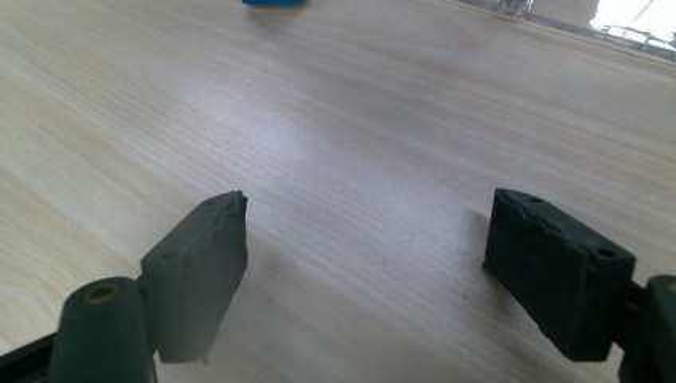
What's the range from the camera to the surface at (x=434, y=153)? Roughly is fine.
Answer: Around 12 cm.
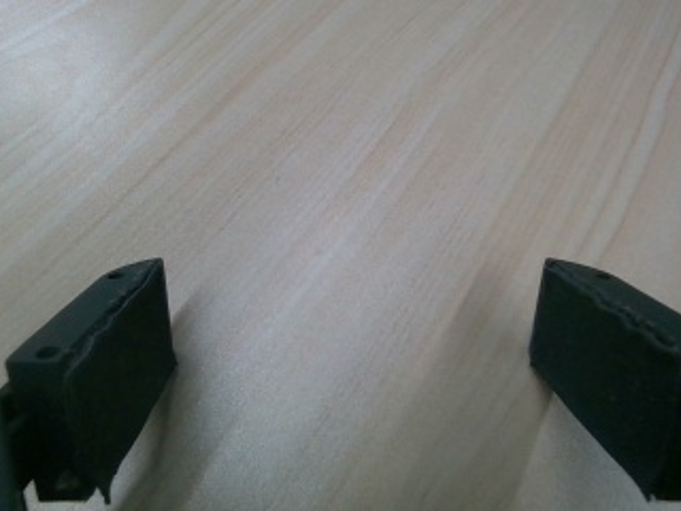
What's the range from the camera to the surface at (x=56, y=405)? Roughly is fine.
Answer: Around 6 cm.
